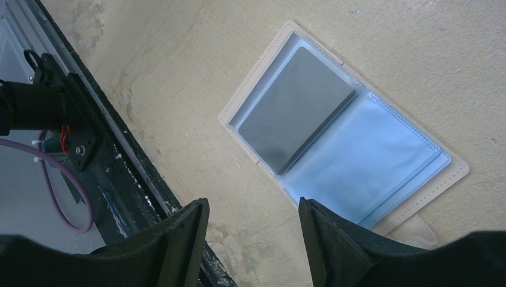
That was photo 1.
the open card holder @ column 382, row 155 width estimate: 10 centimeters
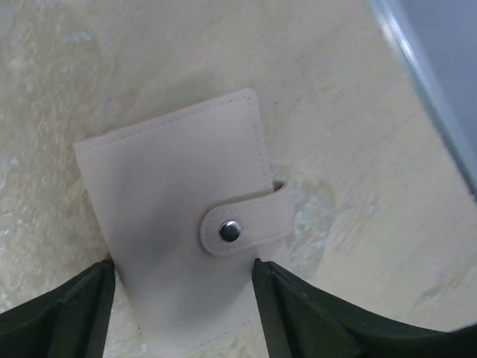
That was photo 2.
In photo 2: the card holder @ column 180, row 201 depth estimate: 16 centimeters
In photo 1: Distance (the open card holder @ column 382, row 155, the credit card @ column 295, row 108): 7 centimeters
